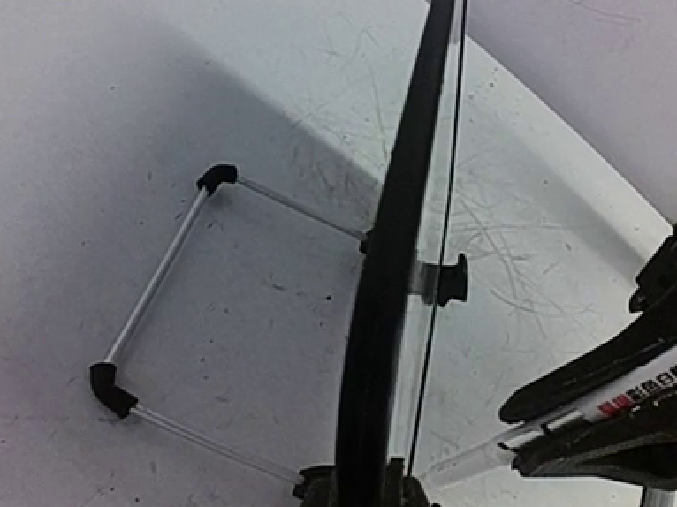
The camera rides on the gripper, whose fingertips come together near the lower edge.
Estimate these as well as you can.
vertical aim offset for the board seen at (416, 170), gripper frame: 5.3 centimetres up
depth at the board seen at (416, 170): 8.5 centimetres
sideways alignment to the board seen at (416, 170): 0.6 centimetres right
